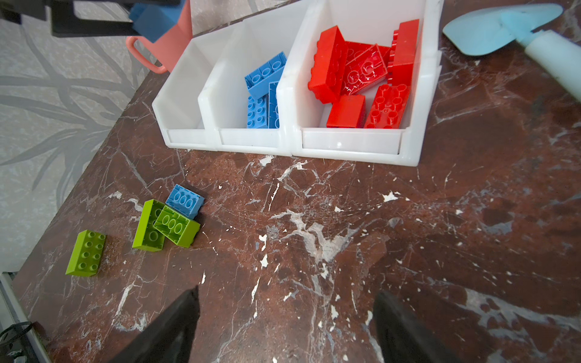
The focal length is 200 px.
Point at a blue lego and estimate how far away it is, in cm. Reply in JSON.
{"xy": [184, 201], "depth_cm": 30.6}
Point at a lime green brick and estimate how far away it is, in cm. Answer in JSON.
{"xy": [148, 241], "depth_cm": 28.2}
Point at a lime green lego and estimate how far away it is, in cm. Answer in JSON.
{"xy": [83, 262], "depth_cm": 32.2}
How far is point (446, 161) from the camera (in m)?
0.188
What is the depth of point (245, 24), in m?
0.297
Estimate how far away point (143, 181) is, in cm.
39.1
